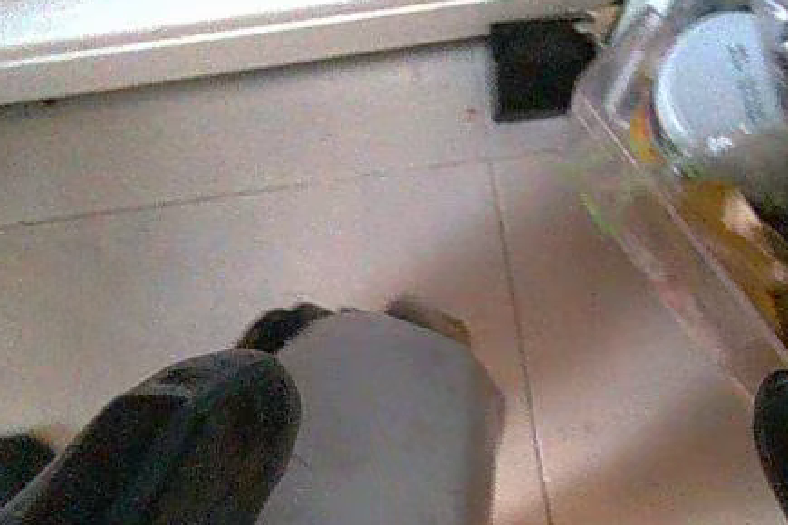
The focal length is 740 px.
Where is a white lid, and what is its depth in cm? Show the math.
Position in the image: (716, 96)
Endpoints: (654, 103), (767, 68)
Size in the image = sqrt((767 - 654)^2 + (103 - 68)^2) = 118 px
Real size: about 4.8 cm
Depth = focal length * real size / size in the image = 740 * 4.8 / 118 = 30.1 cm
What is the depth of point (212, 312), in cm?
55.7
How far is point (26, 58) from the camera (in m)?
0.44
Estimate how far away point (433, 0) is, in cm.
46.7
